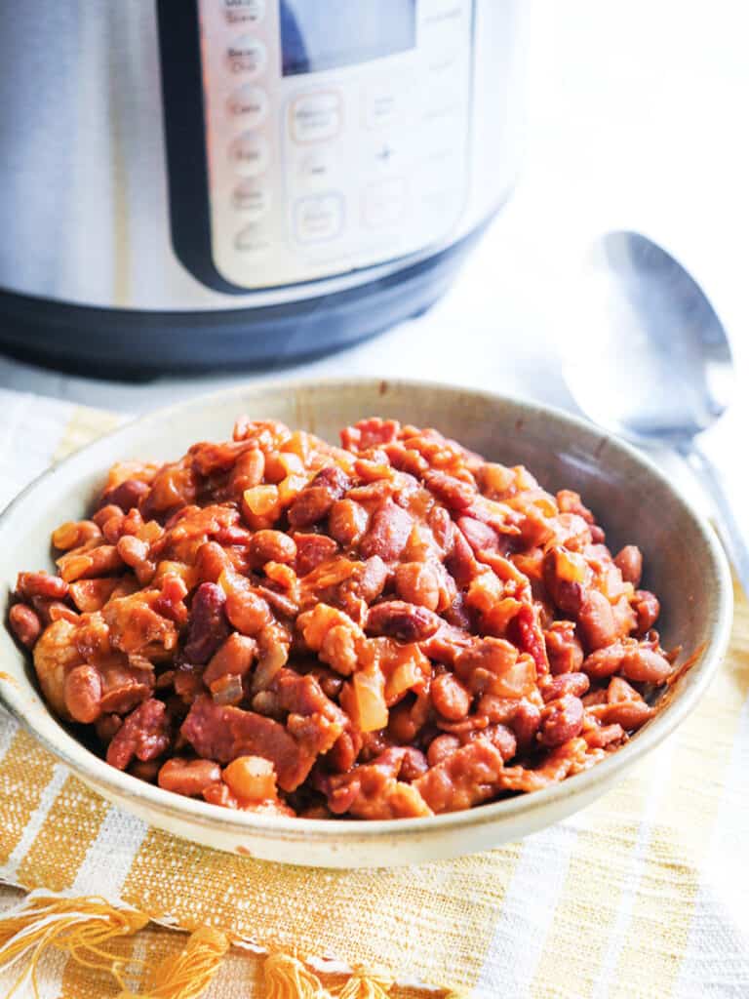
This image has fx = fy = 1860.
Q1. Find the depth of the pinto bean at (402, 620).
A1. 36.9 centimeters.

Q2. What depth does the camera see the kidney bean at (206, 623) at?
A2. 37.5 centimeters.

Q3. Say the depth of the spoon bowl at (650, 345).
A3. 53.7 centimeters.

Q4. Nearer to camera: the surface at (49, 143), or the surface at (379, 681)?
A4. The surface at (379, 681).

